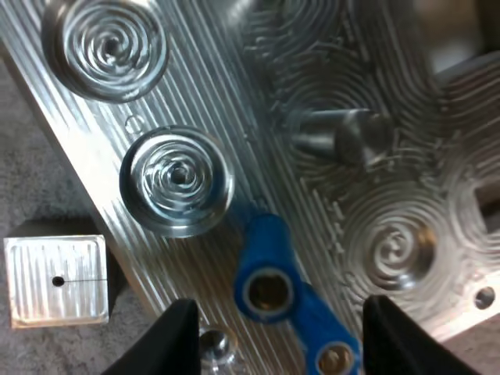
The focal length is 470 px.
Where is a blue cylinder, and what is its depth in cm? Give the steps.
Location: (268, 284)
Edge pixels: (240, 263), (298, 275)
Size in pixels = sqrt((298 - 240)^2 + (275 - 263)^2) = 59 px
True size: about 1.6 cm
Depth = focal length * true size / size in pixels = 470 * 1.6 / 59 = 12.7 cm
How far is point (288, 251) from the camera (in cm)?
14.5
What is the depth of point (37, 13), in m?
0.153
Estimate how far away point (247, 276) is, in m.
0.125
